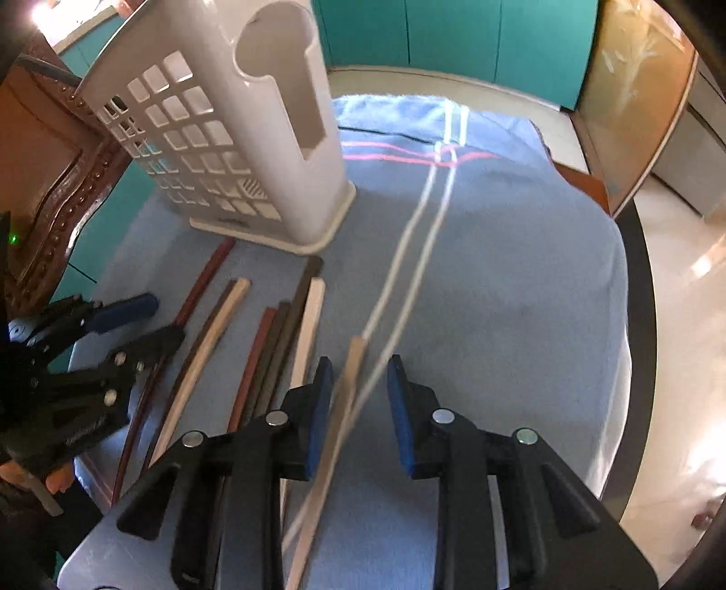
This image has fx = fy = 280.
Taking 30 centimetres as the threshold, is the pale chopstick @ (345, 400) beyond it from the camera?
no
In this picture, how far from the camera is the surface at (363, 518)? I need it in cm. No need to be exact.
10
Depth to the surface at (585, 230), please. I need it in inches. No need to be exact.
5
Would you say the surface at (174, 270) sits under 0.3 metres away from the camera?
yes
